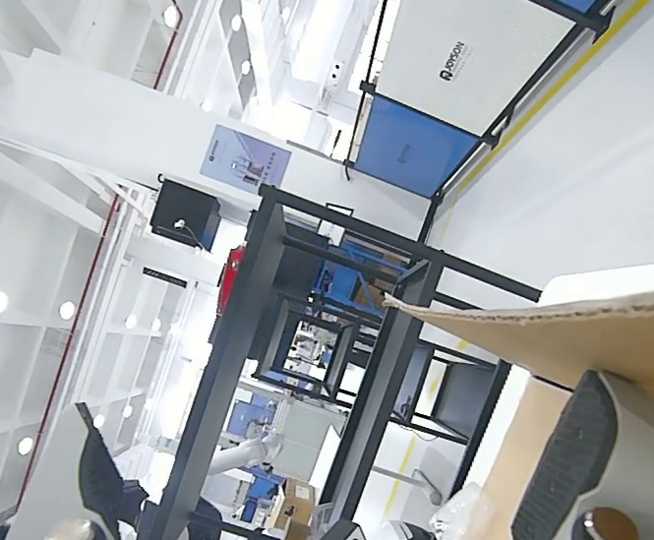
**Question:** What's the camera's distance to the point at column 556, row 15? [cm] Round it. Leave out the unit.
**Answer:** 255

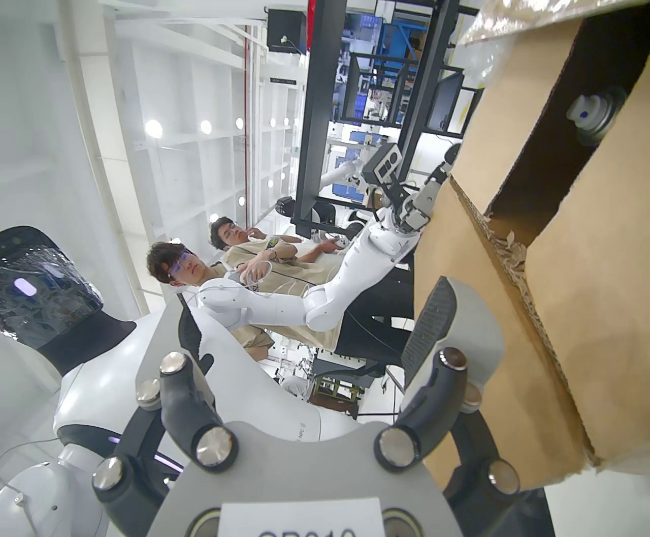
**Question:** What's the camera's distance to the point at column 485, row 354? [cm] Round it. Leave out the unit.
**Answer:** 8

